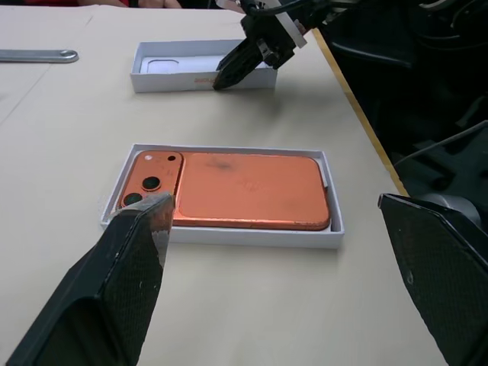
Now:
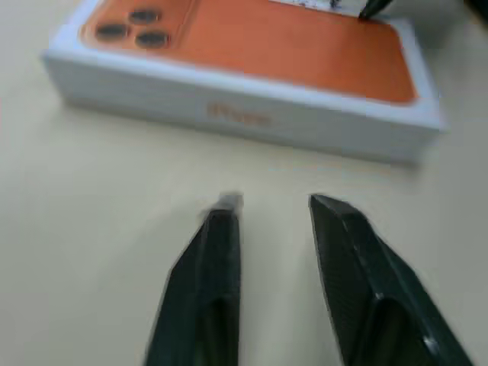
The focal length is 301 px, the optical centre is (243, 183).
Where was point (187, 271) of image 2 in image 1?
on the gripper
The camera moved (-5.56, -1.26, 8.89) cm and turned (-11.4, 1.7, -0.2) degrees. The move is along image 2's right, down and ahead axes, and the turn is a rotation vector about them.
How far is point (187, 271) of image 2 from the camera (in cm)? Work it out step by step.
Match in image 1: it moves with the camera, so can't triangulate
Depth ≈ 6.7 cm
